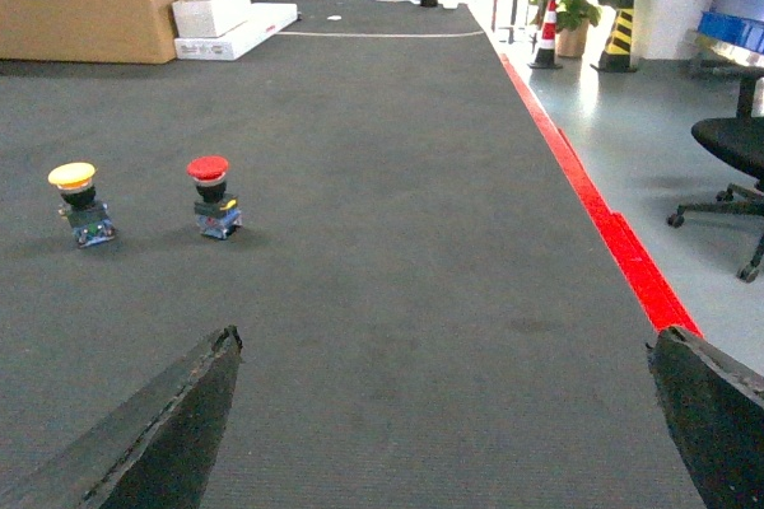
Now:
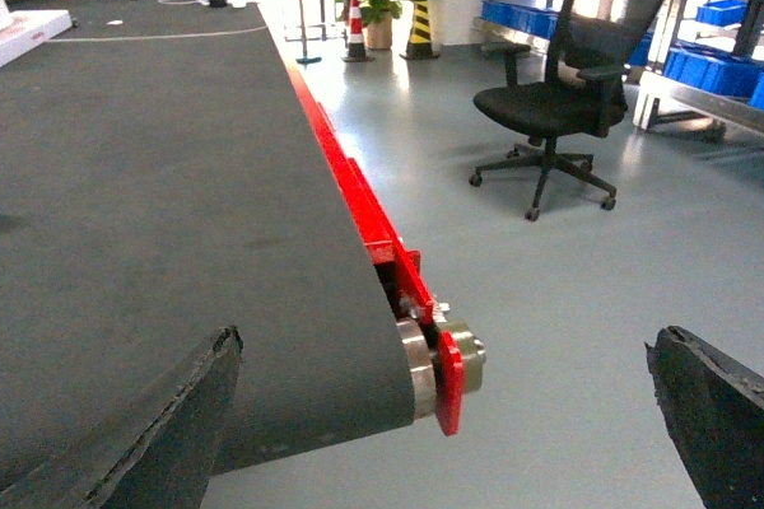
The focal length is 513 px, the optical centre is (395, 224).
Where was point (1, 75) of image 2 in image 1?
[240, 65]
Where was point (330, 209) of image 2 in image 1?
[606, 286]
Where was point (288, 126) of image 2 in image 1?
[528, 157]
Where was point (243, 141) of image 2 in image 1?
[480, 171]
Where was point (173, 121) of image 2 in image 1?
[401, 135]
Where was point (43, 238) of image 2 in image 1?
[283, 266]
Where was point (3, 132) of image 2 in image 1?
[241, 128]
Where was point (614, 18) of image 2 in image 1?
out of view
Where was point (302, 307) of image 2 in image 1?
[603, 445]
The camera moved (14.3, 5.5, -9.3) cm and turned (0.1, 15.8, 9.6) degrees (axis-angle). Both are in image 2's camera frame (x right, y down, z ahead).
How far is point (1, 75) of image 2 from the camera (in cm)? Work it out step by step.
Same point in image 1: (240, 65)
Lens distortion: small
Without the rotation = (240, 65) rotated by (-0.1, -15.8, -9.6) degrees = (38, 88)
Parallax in x = 38 − 1 = 37 px
Pixels from centre = 38 − 395 = -357 px
Depth = (focal length × move right − pixels from centre × move ahead) ÷ parallax = (513 × 14.3 − (-357) × (-9.3)) ÷ 37 = (7335.9 − 3320.1) ÷ 37 = 4015.8 ÷ 37 = 108.5 cm
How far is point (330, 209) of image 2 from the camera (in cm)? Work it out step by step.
Same point in image 1: (606, 286)
Lens distortion: small
Without the rotation = (606, 286) rotated by (-0.1, -15.8, -9.6) degrees = (461, 260)
Parallax in x = 461 − 330 = 131 px
Pixels from centre = 461 − 395 = 66 px
Depth = (focal length × move right − pixels from centre × move ahead) ÷ parallax = (513 × 14.3 − 66 × (-9.3)) ÷ 131 = (7335.9 − (-613.8)) ÷ 131 = 7949.7 ÷ 131 = 60.7 cm
